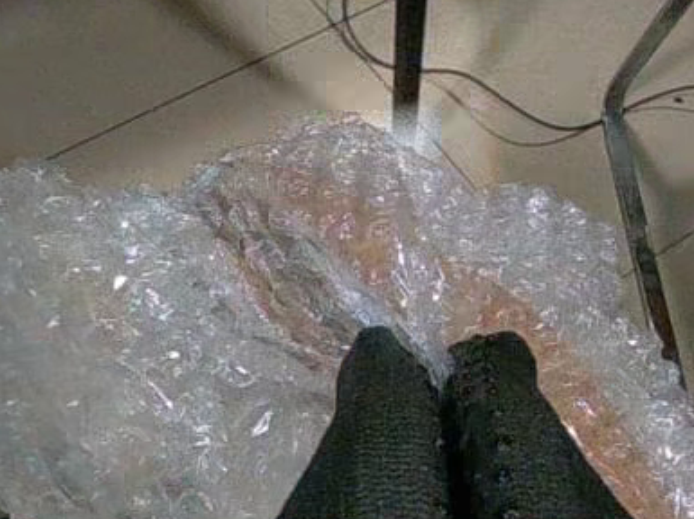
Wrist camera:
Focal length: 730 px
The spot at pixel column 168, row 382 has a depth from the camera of 117 millimetres.
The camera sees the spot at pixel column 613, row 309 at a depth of 133 millimetres.
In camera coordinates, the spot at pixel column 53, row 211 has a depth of 123 millimetres.
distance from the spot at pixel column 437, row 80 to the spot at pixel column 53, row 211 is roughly 942 millimetres
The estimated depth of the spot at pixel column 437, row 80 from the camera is 1018 millimetres.
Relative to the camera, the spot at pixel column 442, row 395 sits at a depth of 92 millimetres.
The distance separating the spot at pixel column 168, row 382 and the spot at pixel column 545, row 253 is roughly 71 millimetres.
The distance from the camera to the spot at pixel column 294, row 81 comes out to 1018 millimetres.
